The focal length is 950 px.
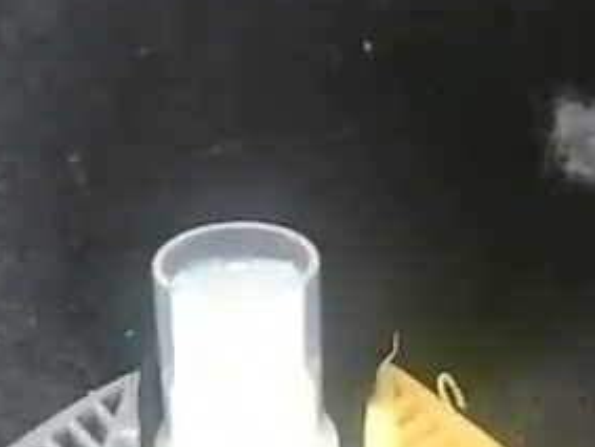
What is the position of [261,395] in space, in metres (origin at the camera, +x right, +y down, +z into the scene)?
(-0.004, 0.018, 0.100)

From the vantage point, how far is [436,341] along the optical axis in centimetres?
11.8

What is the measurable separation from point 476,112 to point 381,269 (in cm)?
2.1

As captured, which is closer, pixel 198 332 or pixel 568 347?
pixel 198 332

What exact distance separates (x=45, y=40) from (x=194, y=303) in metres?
0.03

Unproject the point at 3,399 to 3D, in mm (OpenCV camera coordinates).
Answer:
(-36, 22, 115)

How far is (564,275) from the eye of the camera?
116mm

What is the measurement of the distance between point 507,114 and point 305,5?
0.03 m

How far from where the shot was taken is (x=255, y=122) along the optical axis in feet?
0.33

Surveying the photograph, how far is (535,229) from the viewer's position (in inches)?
4.41

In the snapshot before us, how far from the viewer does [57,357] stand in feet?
0.37

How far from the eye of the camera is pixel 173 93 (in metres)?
0.10

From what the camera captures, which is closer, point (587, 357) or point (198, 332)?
point (198, 332)

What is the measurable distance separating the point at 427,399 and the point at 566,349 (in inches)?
0.80

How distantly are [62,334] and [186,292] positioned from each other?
0.02 metres

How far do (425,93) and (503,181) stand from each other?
0.048 feet

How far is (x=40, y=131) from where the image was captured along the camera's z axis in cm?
9.8

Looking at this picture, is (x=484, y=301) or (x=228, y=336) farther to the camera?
(x=484, y=301)

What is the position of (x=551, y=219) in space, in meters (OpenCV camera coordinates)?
(0.029, 0.000, 0.111)

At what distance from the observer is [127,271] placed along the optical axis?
0.354 feet

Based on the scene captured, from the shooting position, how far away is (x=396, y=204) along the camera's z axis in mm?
108
